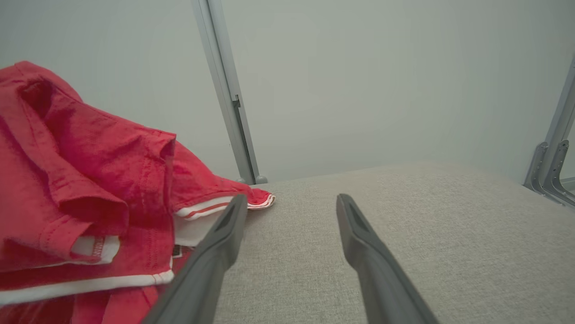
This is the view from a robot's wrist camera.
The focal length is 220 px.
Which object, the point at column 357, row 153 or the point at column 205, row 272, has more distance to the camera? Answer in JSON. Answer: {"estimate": "point at column 357, row 153"}
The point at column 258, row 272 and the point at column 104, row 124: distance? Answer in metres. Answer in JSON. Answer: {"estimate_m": 0.184}
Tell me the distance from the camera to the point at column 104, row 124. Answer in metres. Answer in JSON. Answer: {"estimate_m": 0.175}
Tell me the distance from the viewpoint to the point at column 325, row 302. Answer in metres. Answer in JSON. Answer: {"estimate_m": 0.182}
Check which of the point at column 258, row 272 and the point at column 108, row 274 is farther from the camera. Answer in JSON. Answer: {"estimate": "point at column 258, row 272"}
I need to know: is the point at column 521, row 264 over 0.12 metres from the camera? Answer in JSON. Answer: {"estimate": true}
